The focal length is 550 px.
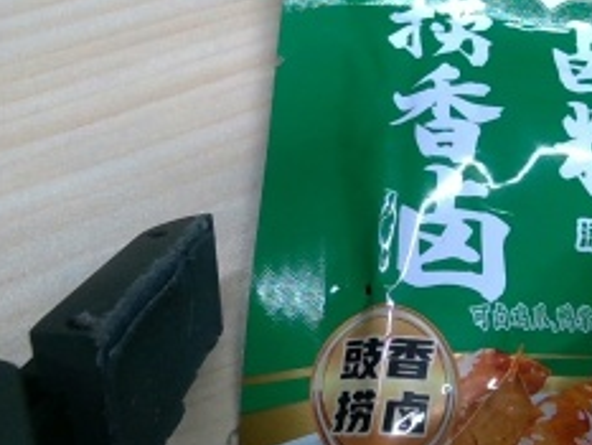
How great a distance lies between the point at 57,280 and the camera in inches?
4.42

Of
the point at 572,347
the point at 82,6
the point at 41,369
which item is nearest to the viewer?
the point at 41,369

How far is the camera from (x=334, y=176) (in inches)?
4.23

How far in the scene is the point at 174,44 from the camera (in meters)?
0.136

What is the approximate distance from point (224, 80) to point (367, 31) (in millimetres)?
35

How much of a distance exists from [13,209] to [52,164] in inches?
0.46

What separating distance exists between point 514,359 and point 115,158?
0.293 ft

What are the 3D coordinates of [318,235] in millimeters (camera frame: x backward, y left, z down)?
(-103, -5, 2)

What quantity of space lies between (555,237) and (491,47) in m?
0.049

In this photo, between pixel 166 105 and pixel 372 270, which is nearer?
pixel 372 270

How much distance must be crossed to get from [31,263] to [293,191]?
0.168 feet

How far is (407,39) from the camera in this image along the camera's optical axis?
120 mm

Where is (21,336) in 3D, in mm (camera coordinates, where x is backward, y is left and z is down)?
(-108, 48, 20)

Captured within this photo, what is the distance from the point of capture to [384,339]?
0.305 feet

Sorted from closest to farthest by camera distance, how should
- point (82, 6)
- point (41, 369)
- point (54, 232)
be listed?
point (41, 369) → point (54, 232) → point (82, 6)

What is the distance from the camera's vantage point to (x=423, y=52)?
11.8 centimetres

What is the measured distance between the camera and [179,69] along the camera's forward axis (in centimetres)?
13.3

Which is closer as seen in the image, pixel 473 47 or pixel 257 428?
pixel 257 428

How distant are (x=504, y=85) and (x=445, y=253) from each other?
4.3cm

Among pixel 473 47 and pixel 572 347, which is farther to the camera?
pixel 473 47

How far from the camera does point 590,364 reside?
8.7 cm

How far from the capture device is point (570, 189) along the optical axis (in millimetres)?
100

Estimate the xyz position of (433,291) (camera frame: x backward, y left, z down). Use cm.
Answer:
(-9.4, -2.4, 1.2)
